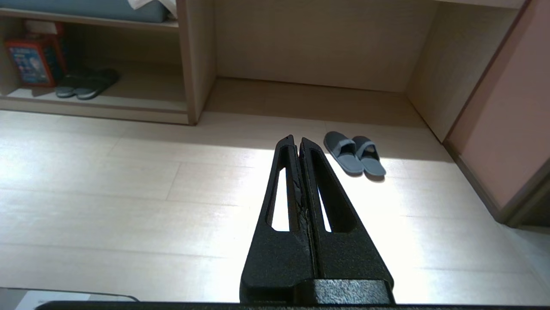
### Along the optical axis, what's the offset from the point at <168, 206> to the point at <231, 92>? Round it. Tell me briefly.
0.6 metres more distance.

### What depth does the camera see the point at <105, 221> at? Round it. Tell me briefly.
About 0.9 metres.

### Need depth of the point at <409, 79> from the camera. Round it. Tell me briefly.
1.7 metres from the camera.

### Of the point at <122, 184> and the point at <152, 49>, is the latter farther from the camera? Reply YES or NO.
YES

### Please tell me the depth of the point at <409, 60> as seen from the camera. Round it. Tell me briefly.
Depth: 1.6 metres.

